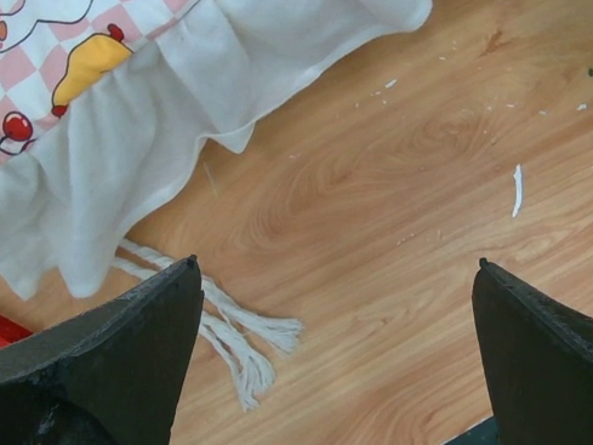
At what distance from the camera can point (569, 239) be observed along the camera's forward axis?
0.314 m

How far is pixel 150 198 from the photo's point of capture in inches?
11.47

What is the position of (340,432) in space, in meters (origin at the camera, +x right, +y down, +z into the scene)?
(0.027, 0.125, 0.313)

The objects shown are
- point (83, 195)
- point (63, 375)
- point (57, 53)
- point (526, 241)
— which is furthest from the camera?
point (526, 241)

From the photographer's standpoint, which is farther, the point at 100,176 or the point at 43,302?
the point at 43,302

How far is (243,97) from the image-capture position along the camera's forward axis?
0.261 meters

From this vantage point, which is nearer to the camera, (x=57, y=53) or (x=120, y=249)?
(x=57, y=53)

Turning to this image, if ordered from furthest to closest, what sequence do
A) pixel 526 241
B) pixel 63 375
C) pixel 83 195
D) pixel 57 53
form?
pixel 526 241 → pixel 83 195 → pixel 57 53 → pixel 63 375

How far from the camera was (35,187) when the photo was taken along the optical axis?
24.2 centimetres

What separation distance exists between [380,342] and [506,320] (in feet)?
0.684

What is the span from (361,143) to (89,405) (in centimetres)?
27.2

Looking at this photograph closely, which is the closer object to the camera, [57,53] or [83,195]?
[57,53]

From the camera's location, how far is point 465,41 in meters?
0.336

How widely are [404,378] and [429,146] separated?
0.146 metres

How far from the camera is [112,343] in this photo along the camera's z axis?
0.093 metres

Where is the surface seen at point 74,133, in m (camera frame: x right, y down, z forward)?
(-0.094, -0.038, 0.231)

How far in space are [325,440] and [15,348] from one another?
0.841 feet

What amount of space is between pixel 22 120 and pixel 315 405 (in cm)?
21.7

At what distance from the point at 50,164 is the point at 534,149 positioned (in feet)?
0.900

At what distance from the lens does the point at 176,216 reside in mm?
339

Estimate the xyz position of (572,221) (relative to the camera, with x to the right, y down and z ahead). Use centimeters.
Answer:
(17.4, -0.1, 31.6)

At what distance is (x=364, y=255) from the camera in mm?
325

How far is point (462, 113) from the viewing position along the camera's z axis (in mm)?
331
